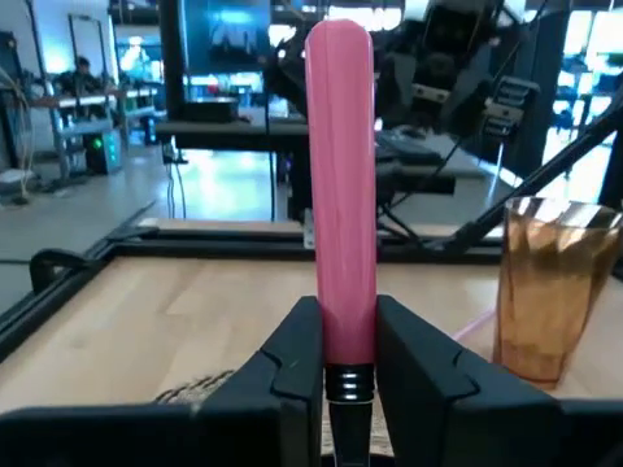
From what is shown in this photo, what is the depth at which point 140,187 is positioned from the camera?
4196mm

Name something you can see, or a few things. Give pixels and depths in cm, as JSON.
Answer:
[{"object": "handle", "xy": [339, 195], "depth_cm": 9.5}]

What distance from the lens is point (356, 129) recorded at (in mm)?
94

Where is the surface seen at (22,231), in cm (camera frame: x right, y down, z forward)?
(-211.5, -1.5, 301.6)

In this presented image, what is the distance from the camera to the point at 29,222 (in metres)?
3.198

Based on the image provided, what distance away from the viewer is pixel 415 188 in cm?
94.1

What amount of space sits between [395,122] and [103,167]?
16.180 feet

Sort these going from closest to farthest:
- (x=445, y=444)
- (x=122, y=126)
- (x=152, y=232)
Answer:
(x=445, y=444) → (x=152, y=232) → (x=122, y=126)

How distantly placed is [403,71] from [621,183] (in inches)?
15.85

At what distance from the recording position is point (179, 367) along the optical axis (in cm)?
38.6

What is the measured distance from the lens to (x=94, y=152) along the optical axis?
14.999 ft

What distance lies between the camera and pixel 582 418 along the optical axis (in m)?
0.035

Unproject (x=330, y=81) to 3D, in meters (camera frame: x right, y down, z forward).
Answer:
(0.004, -0.033, 0.092)

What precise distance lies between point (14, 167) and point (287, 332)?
16.607ft

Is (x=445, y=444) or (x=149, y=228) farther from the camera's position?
(x=149, y=228)

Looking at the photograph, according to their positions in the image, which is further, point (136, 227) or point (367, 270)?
point (136, 227)

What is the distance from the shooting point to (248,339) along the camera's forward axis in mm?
435

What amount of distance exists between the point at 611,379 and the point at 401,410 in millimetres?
420
